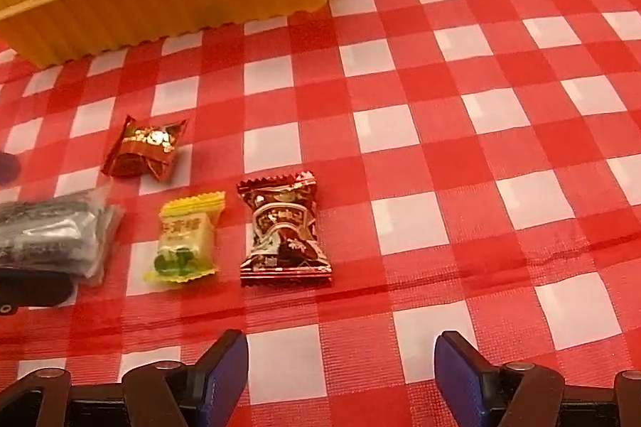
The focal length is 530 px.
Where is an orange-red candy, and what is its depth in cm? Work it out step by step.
Location: (144, 147)
Endpoints: (141, 176), (145, 123)
Size in the image = sqrt((145 - 141)**2 + (176 - 123)**2) = 53 px
True size ~ 2.6 cm
Distance from the camera = focal length * true size / size in the image = 530 * 2.6 / 53 = 26.0 cm
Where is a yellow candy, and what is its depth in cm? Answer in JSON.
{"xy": [186, 237], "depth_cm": 21.5}
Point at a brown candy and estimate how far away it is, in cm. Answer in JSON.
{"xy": [283, 231], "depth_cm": 20.5}
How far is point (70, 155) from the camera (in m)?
0.27
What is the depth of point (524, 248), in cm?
20.3
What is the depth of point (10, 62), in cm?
34.7
